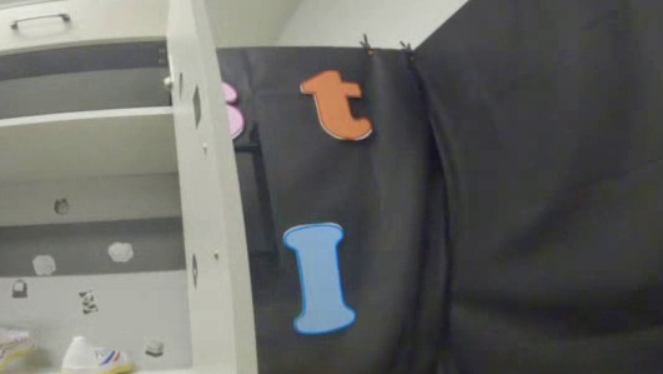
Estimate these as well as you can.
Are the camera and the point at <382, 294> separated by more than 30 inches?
Yep
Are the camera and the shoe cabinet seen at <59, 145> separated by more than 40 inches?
Nope
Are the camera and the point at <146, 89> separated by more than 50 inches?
Nope
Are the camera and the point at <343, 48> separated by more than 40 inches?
Yep
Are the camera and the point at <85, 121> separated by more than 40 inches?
Nope
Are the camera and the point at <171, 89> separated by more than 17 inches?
Yep
